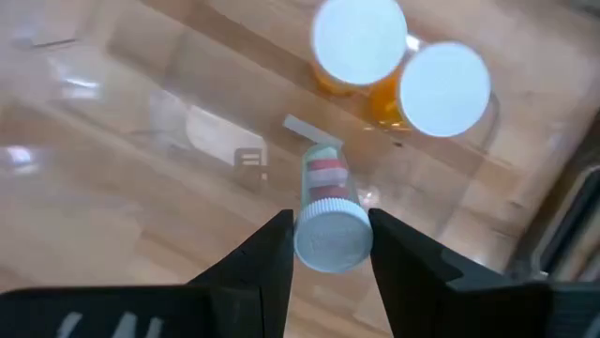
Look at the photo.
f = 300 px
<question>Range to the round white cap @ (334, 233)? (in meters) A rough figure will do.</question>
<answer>0.10 meters</answer>
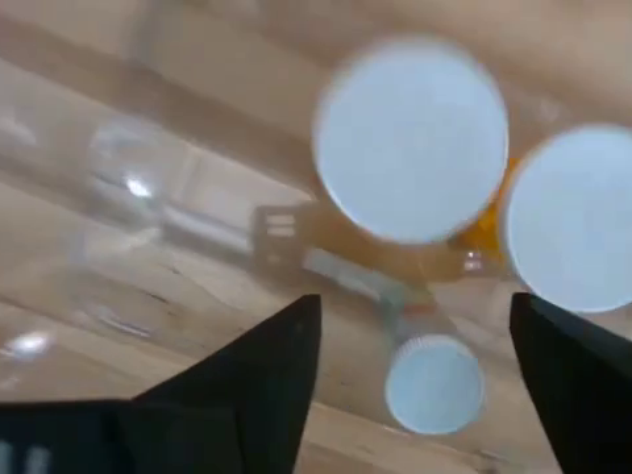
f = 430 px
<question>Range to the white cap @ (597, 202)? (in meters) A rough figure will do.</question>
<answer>0.10 meters</answer>
